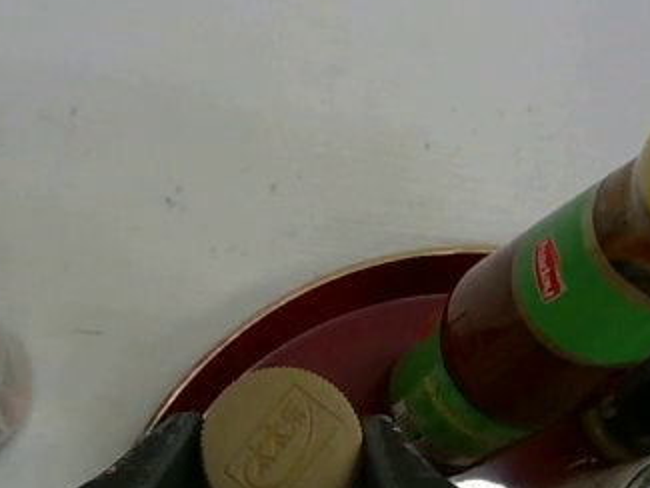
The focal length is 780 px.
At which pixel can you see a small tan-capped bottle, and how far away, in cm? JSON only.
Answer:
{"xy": [281, 445], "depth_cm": 13.4}

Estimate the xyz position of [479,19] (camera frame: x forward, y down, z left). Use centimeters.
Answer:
(39.6, -10.8, -7.4)

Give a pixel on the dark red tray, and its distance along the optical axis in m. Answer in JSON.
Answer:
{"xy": [259, 325], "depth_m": 0.286}

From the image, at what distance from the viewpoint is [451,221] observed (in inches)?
13.63

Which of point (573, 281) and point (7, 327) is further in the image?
point (7, 327)

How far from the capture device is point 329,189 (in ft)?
1.129

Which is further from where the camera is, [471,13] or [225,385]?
[471,13]

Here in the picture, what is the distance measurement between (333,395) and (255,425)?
15 mm

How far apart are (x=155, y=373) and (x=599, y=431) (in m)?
0.175

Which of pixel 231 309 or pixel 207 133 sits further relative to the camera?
pixel 207 133

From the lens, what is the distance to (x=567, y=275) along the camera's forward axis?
0.171m

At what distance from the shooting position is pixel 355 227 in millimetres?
338

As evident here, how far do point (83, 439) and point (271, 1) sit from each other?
0.722 ft

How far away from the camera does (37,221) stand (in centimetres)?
31.8

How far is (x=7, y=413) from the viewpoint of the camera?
265 mm

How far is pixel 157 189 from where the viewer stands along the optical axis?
0.333m

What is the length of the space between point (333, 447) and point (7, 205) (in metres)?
0.233

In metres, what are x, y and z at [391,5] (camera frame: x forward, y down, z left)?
(0.392, -0.113, -0.031)

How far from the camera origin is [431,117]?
1.206ft
